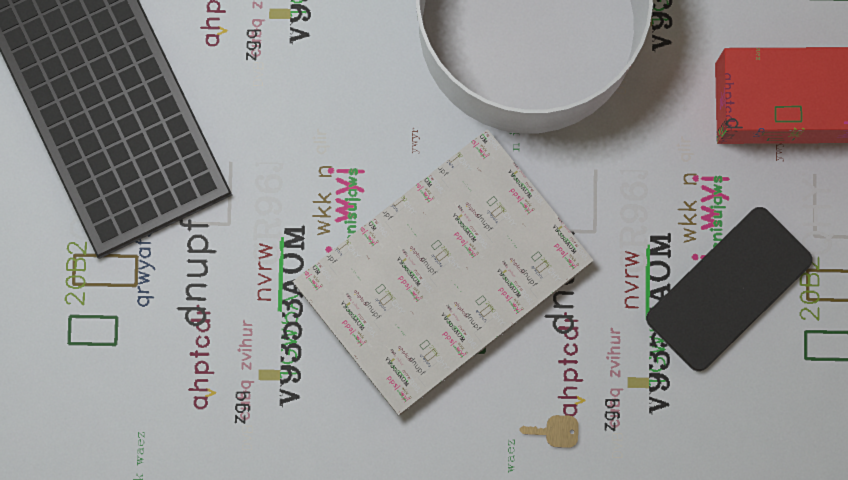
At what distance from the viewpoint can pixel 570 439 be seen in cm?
208.0

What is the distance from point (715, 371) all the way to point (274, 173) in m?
0.424

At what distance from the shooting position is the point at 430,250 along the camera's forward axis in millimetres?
2081

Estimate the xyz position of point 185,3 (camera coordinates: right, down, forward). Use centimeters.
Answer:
(-21.2, -21.1, 213.2)

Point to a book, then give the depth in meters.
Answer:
[443,272], 2.079 meters

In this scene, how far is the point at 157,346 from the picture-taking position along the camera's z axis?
82.39 inches

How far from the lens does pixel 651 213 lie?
2.109 m

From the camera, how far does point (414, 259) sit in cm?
208.0

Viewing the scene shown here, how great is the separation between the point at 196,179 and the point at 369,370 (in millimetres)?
226

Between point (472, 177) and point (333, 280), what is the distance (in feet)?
0.495

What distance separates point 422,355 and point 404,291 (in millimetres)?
58

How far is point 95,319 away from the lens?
6.876ft

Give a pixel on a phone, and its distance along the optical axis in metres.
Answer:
[729,289], 2.093 metres

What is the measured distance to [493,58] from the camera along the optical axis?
2.123m

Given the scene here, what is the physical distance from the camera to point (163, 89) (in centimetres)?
210.5

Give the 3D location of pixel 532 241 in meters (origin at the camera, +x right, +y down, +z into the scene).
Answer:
(0.094, 0.001, 2.083)
